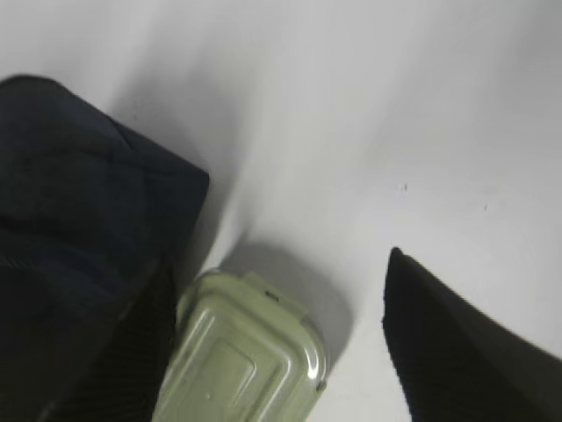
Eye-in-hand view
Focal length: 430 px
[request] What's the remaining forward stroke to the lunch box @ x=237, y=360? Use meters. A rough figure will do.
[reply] 0.09 m
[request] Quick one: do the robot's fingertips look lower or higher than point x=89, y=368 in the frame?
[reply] higher
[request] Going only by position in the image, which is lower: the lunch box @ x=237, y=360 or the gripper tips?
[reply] the lunch box @ x=237, y=360
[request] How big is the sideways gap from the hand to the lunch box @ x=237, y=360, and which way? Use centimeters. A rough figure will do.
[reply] left: 2 cm
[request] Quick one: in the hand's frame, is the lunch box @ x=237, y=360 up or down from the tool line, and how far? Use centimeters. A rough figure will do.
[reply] down: 12 cm
